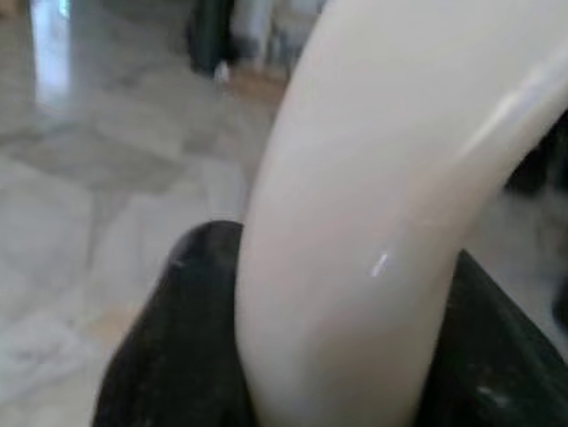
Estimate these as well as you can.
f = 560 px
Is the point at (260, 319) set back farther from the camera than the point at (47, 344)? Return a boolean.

false

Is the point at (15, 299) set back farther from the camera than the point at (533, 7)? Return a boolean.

true

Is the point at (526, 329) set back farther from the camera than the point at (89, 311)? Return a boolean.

false

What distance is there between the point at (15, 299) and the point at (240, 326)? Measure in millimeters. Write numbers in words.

one thousand ninety-seven millimetres

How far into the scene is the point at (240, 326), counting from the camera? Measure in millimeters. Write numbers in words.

fifty-nine millimetres

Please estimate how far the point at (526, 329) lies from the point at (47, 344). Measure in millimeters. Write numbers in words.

one thousand eleven millimetres

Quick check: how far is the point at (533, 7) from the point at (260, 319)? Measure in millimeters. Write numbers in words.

forty-seven millimetres

